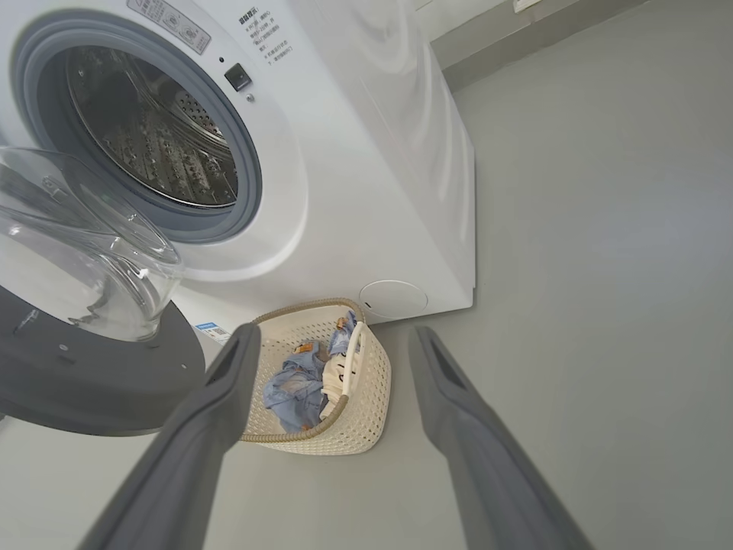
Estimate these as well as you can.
Question: The spot at (120, 422) and the spot at (179, 165): which is further from the camera?
Answer: the spot at (179, 165)

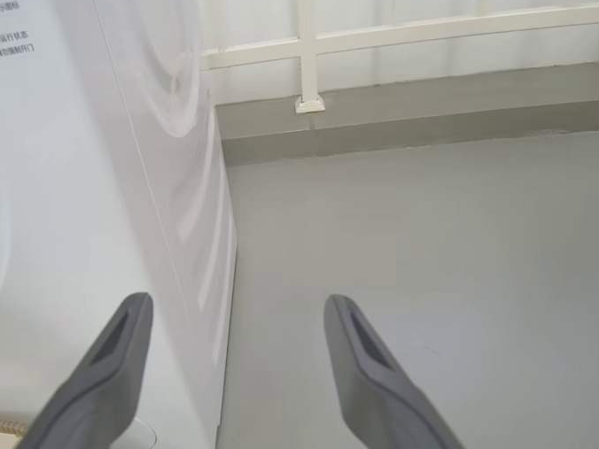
Question: The spot at (306, 379) and the spot at (216, 32): which is further from the camera?
Answer: the spot at (216, 32)

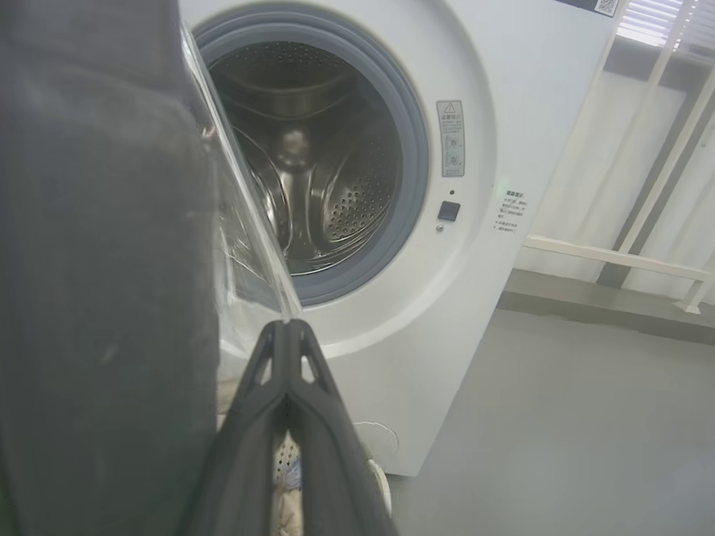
Question: The spot at (407, 23) and the spot at (616, 242): which is further from the camera?
Answer: the spot at (616, 242)

